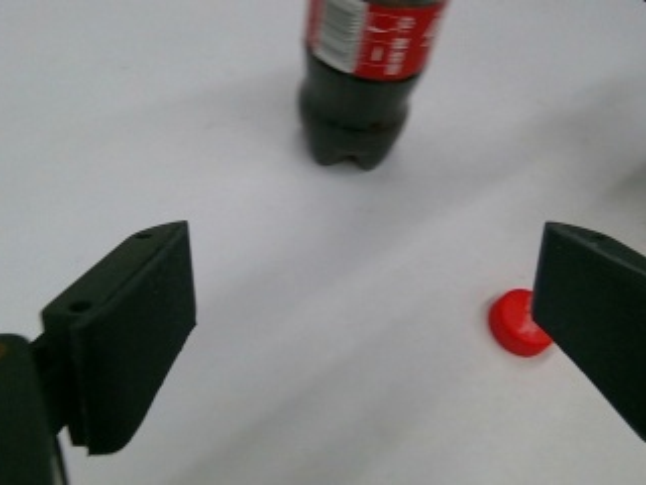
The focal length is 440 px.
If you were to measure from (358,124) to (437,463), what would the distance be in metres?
0.158

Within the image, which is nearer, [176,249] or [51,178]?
[176,249]

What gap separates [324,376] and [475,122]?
0.644 feet

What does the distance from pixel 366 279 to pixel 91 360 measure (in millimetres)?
155

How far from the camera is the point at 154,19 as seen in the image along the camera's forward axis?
30.1 centimetres

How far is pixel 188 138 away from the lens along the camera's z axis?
0.247 meters

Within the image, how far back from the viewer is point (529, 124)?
0.958ft

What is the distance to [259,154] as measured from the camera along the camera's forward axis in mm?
247

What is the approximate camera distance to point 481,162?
0.266 metres

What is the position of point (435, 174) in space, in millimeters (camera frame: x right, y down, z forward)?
(66, -40, 255)

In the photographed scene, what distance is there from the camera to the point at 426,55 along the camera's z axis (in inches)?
7.79

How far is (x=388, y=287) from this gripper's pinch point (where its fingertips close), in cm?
10.4

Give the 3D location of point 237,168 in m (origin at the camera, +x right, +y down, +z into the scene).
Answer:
(-0.046, -0.040, 0.240)

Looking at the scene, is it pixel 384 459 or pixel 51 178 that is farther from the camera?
pixel 51 178

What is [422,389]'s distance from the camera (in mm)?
187

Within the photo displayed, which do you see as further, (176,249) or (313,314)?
(313,314)

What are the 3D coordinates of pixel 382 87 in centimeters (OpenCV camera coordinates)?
(2.8, -7.2, 20.2)

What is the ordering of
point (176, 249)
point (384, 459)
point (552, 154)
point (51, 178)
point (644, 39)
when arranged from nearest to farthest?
point (176, 249) → point (384, 459) → point (51, 178) → point (552, 154) → point (644, 39)

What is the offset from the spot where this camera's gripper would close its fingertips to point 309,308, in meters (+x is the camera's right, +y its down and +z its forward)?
(-0.019, 0.028, 0.090)

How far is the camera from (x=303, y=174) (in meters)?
0.243

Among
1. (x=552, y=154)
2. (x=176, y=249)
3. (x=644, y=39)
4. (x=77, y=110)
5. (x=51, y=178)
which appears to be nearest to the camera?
(x=176, y=249)

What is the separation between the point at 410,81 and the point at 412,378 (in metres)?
0.137

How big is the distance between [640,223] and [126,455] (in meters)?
0.293

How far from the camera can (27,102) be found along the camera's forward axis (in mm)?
248

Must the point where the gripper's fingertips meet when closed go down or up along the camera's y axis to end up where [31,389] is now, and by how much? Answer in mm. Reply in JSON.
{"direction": "down", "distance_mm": 17}

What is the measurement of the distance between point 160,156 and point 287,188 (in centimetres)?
7.1

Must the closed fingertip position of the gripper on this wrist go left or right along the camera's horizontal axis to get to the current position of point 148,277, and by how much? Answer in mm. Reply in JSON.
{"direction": "left", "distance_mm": 45}
